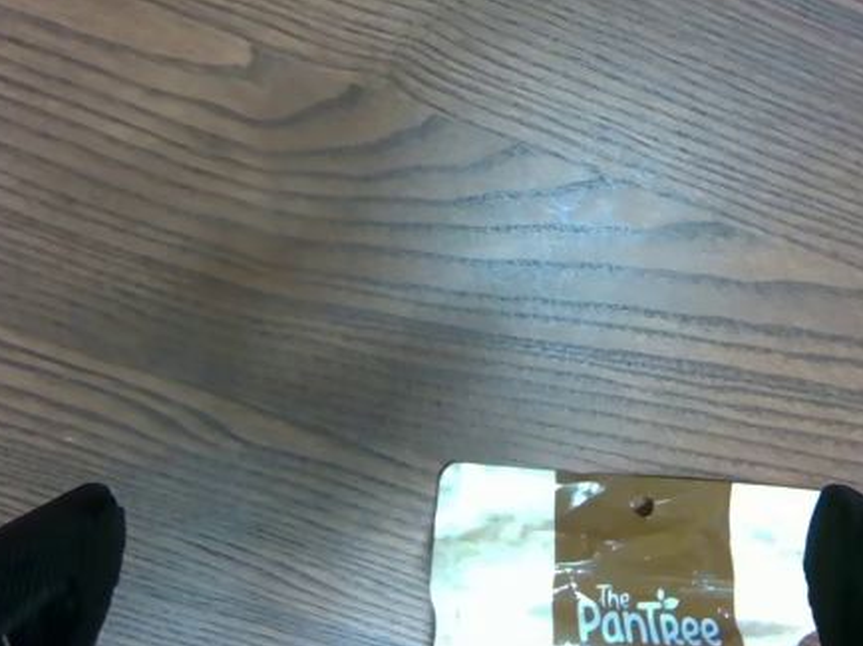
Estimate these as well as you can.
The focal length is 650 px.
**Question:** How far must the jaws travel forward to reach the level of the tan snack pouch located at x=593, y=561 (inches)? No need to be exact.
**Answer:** 4 inches

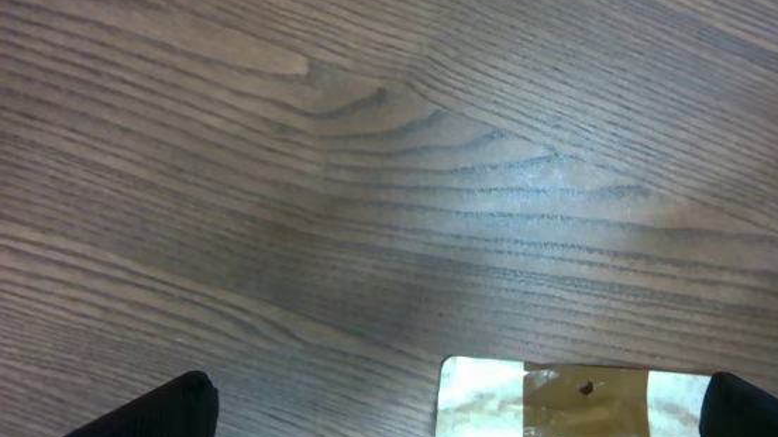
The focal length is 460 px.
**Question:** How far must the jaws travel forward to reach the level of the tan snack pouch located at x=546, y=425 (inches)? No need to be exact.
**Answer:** 4 inches

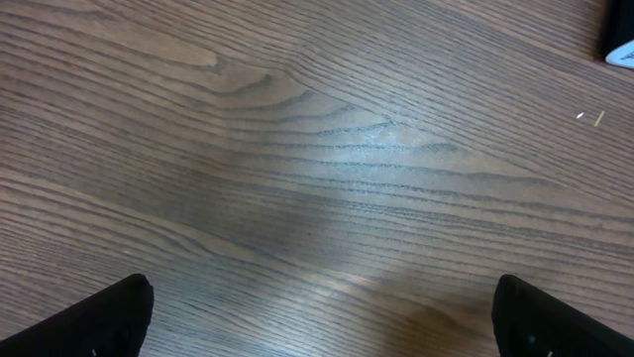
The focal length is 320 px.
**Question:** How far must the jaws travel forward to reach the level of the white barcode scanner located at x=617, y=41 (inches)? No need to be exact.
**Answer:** 7 inches

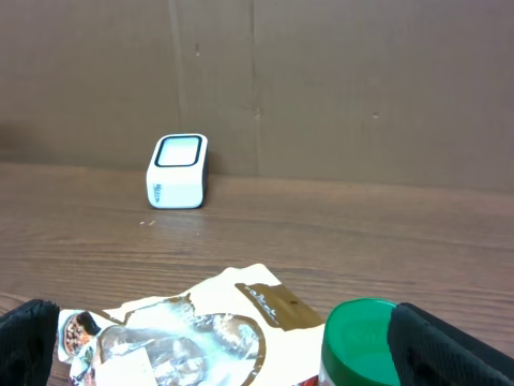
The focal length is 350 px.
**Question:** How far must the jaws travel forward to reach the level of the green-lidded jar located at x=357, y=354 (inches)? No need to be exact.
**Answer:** 3 inches

